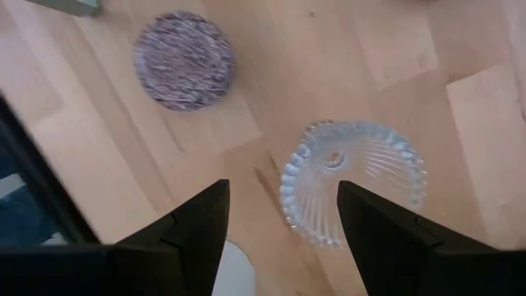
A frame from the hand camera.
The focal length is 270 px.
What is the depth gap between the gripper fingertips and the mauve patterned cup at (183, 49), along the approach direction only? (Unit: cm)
Around 7.7 cm forward.

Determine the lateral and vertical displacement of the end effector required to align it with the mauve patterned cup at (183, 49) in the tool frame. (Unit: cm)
Move the gripper 5.8 cm to the left and 5.5 cm up.

